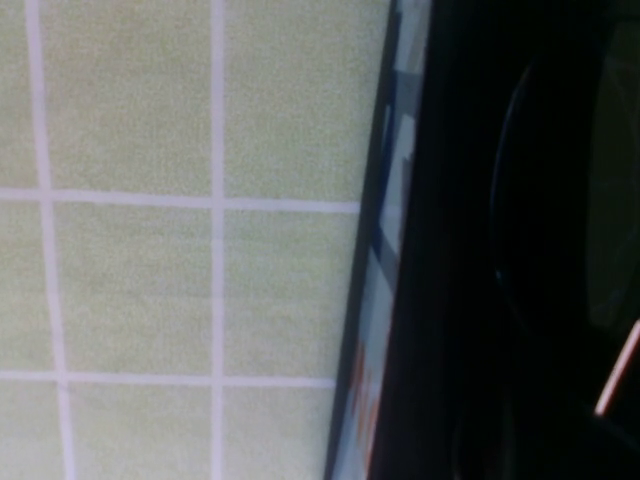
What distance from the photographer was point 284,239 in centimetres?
14.8

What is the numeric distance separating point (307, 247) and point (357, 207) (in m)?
0.016

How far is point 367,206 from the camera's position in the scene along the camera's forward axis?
0.146 m

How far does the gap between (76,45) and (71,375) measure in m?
0.081

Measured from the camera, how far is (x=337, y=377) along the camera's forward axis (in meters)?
0.160

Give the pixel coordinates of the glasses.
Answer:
[546, 231]

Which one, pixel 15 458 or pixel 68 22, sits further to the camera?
pixel 15 458

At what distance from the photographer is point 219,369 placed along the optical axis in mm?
158

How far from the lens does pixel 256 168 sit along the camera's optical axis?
0.142m

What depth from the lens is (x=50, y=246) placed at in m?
0.146

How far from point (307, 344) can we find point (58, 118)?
0.262 ft

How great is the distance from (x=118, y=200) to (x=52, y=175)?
15mm

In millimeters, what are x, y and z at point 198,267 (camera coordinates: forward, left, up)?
(149, 29, -4)

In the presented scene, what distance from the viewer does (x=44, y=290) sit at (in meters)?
0.149

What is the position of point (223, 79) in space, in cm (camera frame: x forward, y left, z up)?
(13.6, 2.1, 3.9)

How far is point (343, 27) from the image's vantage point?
13.4cm

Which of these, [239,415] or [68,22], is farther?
[239,415]
